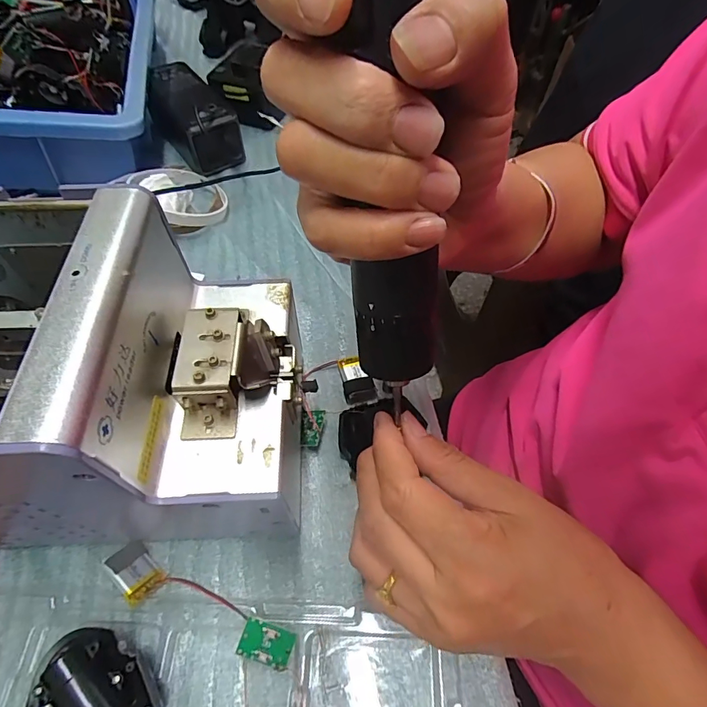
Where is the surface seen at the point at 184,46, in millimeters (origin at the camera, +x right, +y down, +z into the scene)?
(-225, -407, 580)

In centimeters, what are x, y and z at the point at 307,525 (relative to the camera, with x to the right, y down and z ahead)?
(-2.7, 10.1, 25.7)

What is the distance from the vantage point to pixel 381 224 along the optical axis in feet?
0.472

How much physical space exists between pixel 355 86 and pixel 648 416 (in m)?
0.179

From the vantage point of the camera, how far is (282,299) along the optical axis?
9.69 inches

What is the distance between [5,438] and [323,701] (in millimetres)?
187

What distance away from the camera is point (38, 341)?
0.150 m

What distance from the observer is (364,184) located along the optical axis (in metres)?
0.135

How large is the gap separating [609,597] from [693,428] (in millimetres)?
76

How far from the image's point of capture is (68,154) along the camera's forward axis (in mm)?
363

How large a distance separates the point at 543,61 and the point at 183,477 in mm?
1788

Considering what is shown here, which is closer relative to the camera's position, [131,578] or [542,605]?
[542,605]

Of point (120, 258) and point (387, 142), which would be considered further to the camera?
point (120, 258)

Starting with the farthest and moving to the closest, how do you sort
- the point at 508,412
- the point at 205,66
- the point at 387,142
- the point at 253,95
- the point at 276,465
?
the point at 205,66 > the point at 253,95 > the point at 508,412 > the point at 276,465 > the point at 387,142

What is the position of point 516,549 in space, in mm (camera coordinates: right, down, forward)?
(62, 75, 167)

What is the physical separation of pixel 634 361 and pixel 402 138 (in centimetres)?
14.7

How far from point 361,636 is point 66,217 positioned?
248 mm

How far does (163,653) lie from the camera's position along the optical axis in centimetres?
21.9

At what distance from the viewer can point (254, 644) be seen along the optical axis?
215 millimetres

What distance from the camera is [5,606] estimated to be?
0.232m

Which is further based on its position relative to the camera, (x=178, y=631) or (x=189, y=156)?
(x=189, y=156)

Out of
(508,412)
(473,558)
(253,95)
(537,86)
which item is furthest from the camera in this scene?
(537,86)

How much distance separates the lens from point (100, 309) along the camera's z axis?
0.161 meters
